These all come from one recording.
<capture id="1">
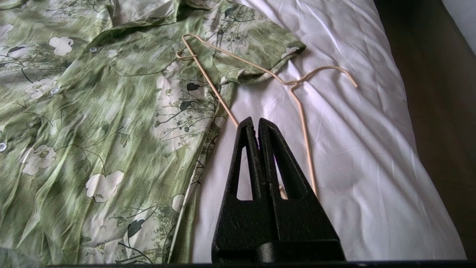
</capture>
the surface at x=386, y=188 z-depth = 295 millimetres
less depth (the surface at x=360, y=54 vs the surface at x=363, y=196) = the surface at x=363, y=196
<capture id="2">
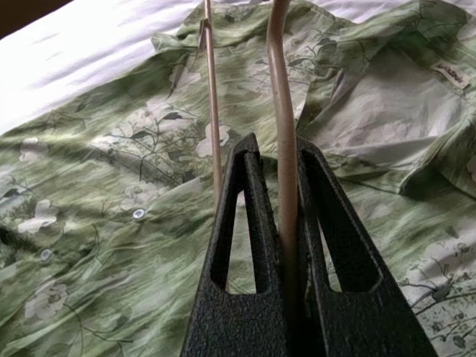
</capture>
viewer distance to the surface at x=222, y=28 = 665 millimetres
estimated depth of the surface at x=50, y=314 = 437 millimetres
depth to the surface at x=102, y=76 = 674 millimetres
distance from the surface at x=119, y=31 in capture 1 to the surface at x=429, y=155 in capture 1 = 1282 millimetres
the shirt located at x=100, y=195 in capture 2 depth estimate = 518 millimetres
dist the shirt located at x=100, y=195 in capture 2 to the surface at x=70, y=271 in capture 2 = 95 millimetres
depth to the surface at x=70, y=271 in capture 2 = 461 millimetres
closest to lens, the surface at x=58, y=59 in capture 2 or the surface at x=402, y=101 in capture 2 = the surface at x=402, y=101 in capture 2
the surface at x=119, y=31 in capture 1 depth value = 448 millimetres
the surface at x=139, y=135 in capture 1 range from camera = 328 millimetres
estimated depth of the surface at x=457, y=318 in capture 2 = 331 millimetres
